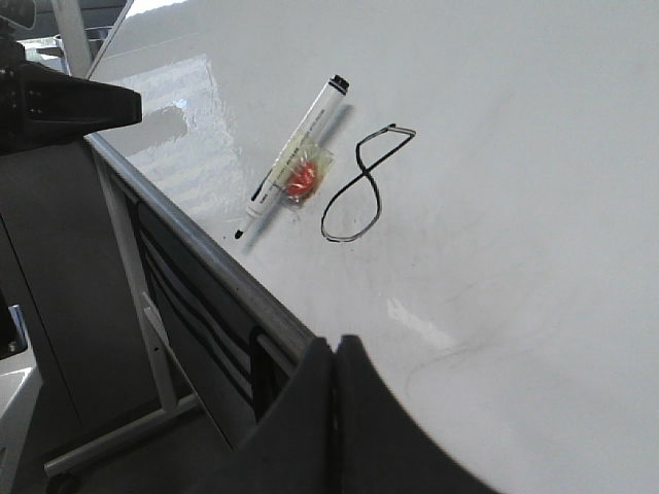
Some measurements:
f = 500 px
Is point x=438, y=361 set back farther from the camera than point x=161, y=363?
Answer:
No.
Is point x=522, y=424 set back farther from the camera than point x=269, y=91?
Answer:
No.
Is point x=98, y=313 set back farther from the camera than point x=438, y=159?
Answer:
Yes.
What depth would a depth sensor at the camera report for point x=186, y=168? Report lengths in centimeters. A rough figure will do.
Answer:
51
How far is it from point x=269, y=91 over to point x=522, y=424? Report lengths in centimeters. A rough figure will do.
Answer:
34
